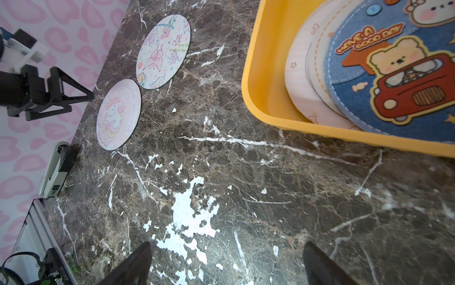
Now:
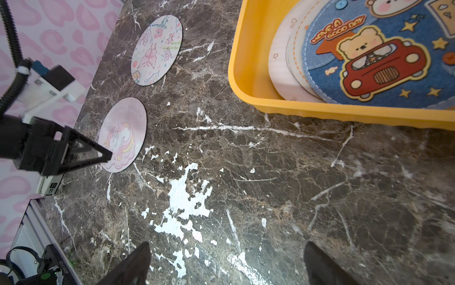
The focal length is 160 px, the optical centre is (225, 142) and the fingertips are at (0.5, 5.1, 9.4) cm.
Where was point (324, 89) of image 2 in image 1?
[351, 107]
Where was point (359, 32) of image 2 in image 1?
[395, 43]
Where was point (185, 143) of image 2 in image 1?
[190, 154]
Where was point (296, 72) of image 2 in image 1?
[317, 85]
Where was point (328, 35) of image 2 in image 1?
[356, 45]
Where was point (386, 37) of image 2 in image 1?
[429, 50]
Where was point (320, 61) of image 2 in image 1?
[347, 75]
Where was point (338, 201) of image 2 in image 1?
[362, 235]
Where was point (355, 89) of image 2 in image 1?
[389, 110]
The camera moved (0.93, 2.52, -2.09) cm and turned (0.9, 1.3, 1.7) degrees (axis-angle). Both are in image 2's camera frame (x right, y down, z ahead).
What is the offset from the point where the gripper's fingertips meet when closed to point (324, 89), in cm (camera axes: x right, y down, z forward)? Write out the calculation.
Same point in image 1: (351, 107)
Lens distortion: small
Without the rotation = (351, 107) rotated by (-0.9, -1.3, -1.7) degrees = (344, 107)
Disparity in x = 344 − 324 = 20 px
Pixels from centre = 344 − 225 = 119 px
Depth = (focal length × move right − pixels from centre × move ahead) / disparity = (160 × 0.93 − 119 × (-2.09)) / 20 = (148.8 − (-248.71)) / 20 = 397.51 / 20 = 19.9 cm
Right of the camera ≈ 12.4 cm
Down from the camera ≈ -6.2 cm
From the fingertips = (right, down, depth) − fingertips = (12.4, -6.2, 19.9) − (0.5, 5.1, 9.4) = (11.9, -11.3, 10.5) cm
Between the fingers? no
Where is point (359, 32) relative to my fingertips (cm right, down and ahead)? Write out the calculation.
Same point in image 1: (395, 43)
Lens distortion: small
Without the rotation = (395, 43) rotated by (-0.9, -1.3, -1.7) degrees = (383, 44)
Disparity in x = 383 − 359 = 24 px
Pixels from centre = 383 − 225 = 158 px
Depth = (focal length × move right − pixels from centre × move ahead) / disparity = (160 × 0.93 − 158 × (-2.09)) / 24 = (148.8 − (-330.22)) / 24 = 479.02 / 24 = 20.0 cm
Right of the camera ≈ 16.8 cm
Down from the camera ≈ -12.8 cm
From the fingertips = (right, down, depth) − fingertips = (16.8, -12.8, 20.0) − (0.5, 5.1, 9.4) = (16.3, -17.9, 10.6) cm
Between the fingers? no
